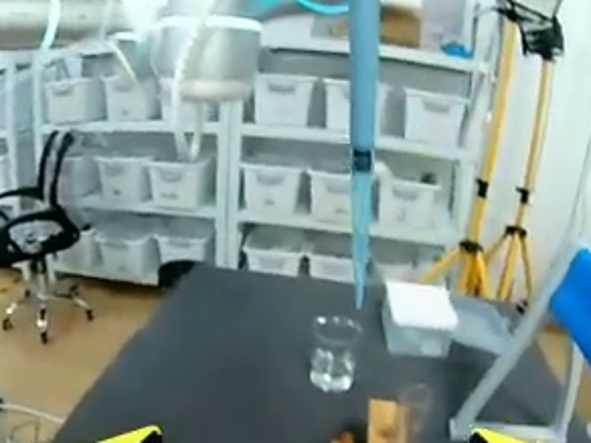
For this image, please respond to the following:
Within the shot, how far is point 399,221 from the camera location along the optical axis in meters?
1.998

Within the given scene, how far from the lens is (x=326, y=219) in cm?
200.5

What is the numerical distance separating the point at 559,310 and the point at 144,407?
0.488 metres

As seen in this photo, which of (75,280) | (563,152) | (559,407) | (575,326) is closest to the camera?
(575,326)

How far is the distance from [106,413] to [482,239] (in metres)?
2.359

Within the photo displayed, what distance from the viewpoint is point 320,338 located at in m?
0.515

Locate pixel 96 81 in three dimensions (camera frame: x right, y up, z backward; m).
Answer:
(-1.045, 0.765, -2.005)

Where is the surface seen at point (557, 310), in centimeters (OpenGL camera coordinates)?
(25.6, -8.0, -35.5)

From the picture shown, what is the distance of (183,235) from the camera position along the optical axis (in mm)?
2257

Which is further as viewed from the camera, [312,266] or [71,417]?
[312,266]

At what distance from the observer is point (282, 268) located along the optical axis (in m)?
2.163

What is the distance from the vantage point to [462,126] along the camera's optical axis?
2046 mm

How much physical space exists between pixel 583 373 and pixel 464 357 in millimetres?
1805

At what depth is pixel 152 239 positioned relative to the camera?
2223 mm

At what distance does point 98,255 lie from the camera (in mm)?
2254

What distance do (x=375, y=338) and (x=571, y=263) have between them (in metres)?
0.374

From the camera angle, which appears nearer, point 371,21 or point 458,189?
point 371,21

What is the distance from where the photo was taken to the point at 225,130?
196.8 cm

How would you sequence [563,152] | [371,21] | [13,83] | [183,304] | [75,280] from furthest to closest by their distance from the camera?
[75,280] → [563,152] → [13,83] → [183,304] → [371,21]

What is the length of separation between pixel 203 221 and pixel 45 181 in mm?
913

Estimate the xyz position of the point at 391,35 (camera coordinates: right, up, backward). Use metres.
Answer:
(0.455, 0.932, -1.936)

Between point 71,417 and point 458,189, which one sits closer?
point 71,417

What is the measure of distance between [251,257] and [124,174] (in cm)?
79.3
